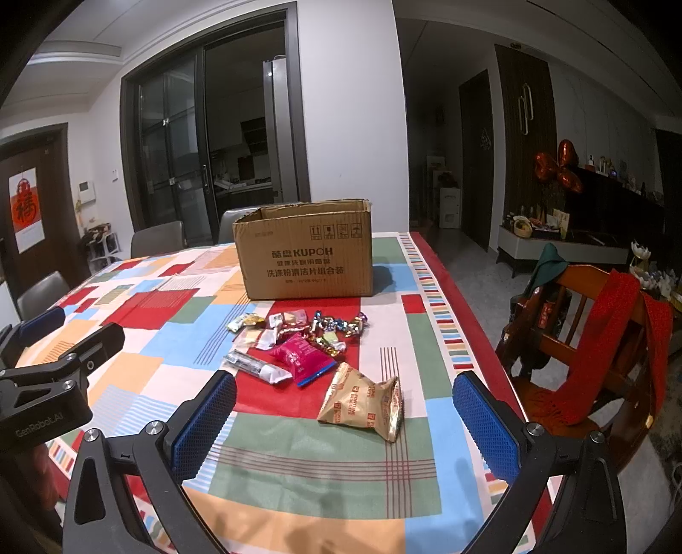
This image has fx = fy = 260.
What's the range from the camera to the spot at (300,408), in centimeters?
Estimated at 25.9 cm.

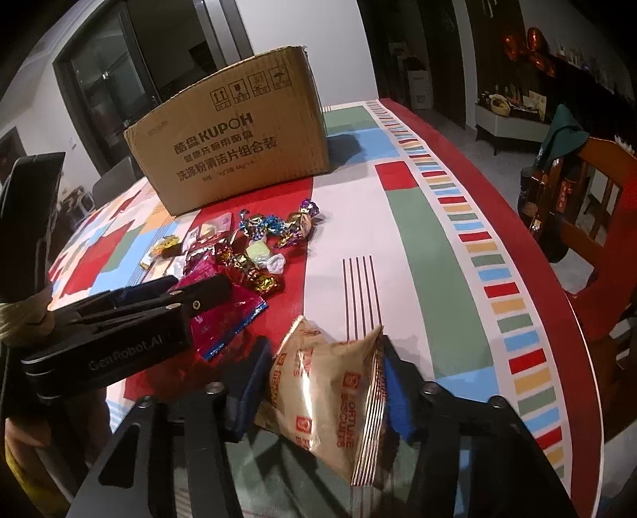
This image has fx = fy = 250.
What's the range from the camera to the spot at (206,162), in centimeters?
Estimated at 23.9 cm.

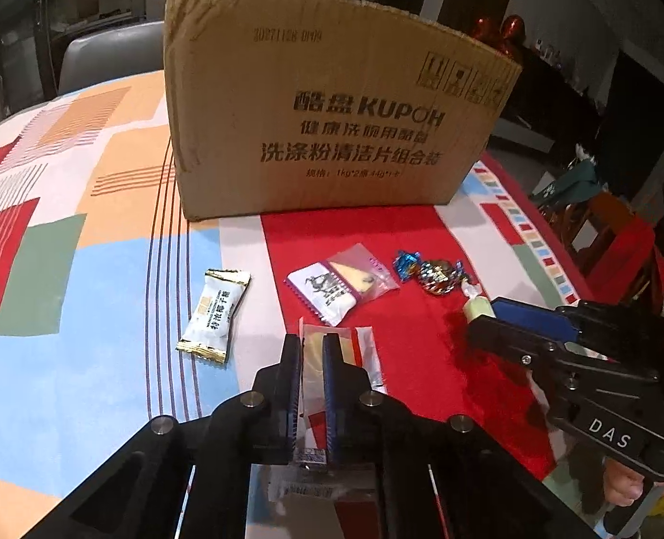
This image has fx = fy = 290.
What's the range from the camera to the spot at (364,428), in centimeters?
Estimated at 6.9 cm.

